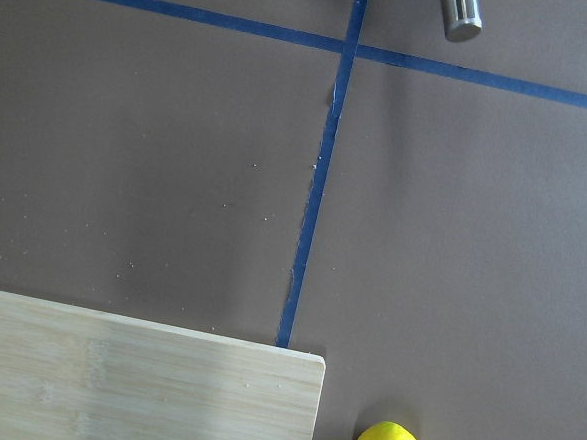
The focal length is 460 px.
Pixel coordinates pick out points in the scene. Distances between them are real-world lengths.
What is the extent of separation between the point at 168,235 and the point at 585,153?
0.336m

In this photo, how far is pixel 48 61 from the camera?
0.367 m

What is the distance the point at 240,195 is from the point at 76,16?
193mm

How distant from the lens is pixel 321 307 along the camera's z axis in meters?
0.367

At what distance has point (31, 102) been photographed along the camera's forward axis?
14.49 inches

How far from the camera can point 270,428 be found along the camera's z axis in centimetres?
35.7

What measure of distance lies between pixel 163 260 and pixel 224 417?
131 millimetres

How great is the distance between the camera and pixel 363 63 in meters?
0.364

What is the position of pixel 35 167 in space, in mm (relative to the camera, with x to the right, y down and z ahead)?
(-206, -42, 369)

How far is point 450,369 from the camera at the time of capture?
1.203 feet

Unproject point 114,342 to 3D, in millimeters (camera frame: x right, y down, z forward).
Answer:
(-138, 94, 356)

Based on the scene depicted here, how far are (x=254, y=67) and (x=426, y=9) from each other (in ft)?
0.468

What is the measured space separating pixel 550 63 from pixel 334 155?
184mm

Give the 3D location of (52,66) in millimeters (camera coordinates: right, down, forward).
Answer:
(-192, -122, 367)

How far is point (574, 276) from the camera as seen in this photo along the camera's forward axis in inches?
14.35

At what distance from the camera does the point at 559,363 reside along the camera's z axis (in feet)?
1.200

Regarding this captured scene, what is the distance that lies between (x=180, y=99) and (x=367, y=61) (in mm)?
151

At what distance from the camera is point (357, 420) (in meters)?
0.368
